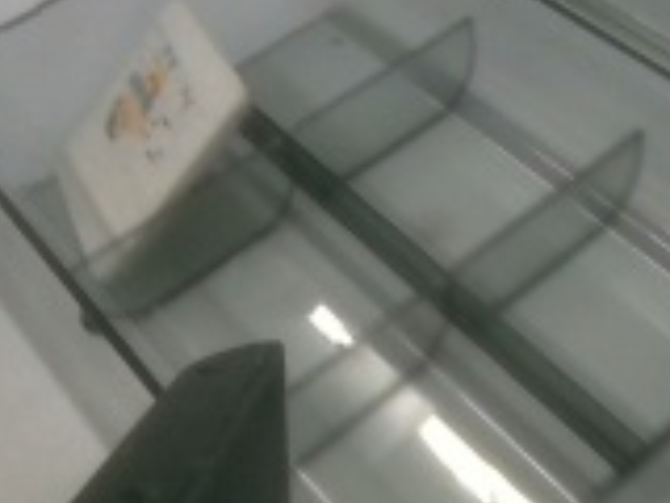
| the point at (274, 261) z distance from camera | 0.233 m |
| the point at (550, 358) z distance from camera | 0.199 m |
| the point at (659, 454) z distance from camera | 0.180 m |
| the point at (169, 178) z distance from camera | 0.221 m |
| the point at (462, 333) z distance from camera | 0.205 m |
| the point at (517, 454) z distance from camera | 0.187 m |
